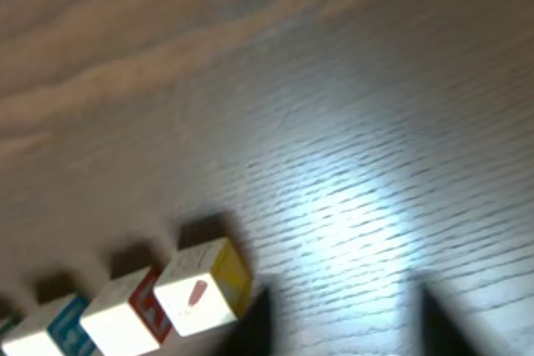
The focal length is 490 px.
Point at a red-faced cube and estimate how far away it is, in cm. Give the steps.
Pixel: (126, 323)
Opposite edges: (115, 281), (140, 354)
Apparent size = √((140 - 115)² + (354 - 281)²) = 77 px
True size ≈ 3.8 cm
Distance from the camera = focal length × true size / apparent size = 490 × 3.8 / 77 = 24.2 cm
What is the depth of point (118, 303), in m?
0.228
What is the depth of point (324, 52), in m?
0.203
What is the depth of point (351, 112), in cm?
21.1
